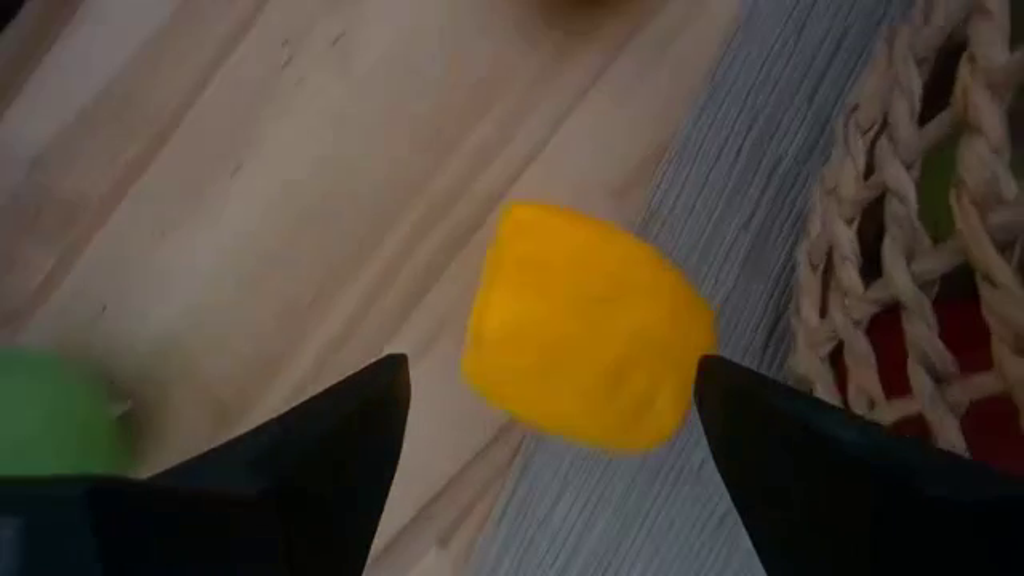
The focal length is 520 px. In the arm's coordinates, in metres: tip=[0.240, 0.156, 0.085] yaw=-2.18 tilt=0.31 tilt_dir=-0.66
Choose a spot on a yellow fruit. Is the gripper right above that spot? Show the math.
Yellow fruit: at (584, 327)
Spot straight below the gripper: (559, 373)
Offset right in the image ≈ 0.006 m
Offset up in the image ≈ 0.010 m
Image right, in the arm's axes = (cos(yaw), sin(yaw)) = (cos(-2.18), sin(-2.18)) = (-0.572, -0.820)
Image up, in the arm's axes = (-sin(yaw), cos(yaw)) = (0.820, -0.572)
Move = offset right · image right + offset up · image up = 0.006 · (-0.572, -0.820) + 0.010 · (0.820, -0.572) = (0.005, -0.011) m
Target = tip + move = (0.240, 0.156) + (0.005, -0.011) = (0.245, 0.145) m
Length of the move = √(0.005² + (-0.011)²) = 0.012 m
Lined up (within 0.02 m)? 0.012 < 0.02, so yes
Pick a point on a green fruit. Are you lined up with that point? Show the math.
Green fruit: at (47, 418)
Spot straight below the gripper: (559, 373)
Offset right in the image ≈ -0.164 m
Offset up in the image ≈ -0.024 m
Image right, in the arm's axes = (cos(yaw), sin(yaw)) = (cos(-2.18), sin(-2.18)) = (-0.572, -0.820)
Image up, in the arm's axes = (-sin(yaw), cos(yaw)) = (0.820, -0.572)
Move = offset right · image right + offset up · image up = -0.164 · (-0.572, -0.820) + (-0.024) · (0.820, -0.572) = (0.074, 0.148) m
Target = tip + move = (0.240, 0.156) + (0.074, 0.148) = (0.314, 0.304) m
Length of the move = √(0.074² + 0.148²) = 0.165 m
Lined up (within 0.02 m)? 0.165 ≥ 0.02, so no
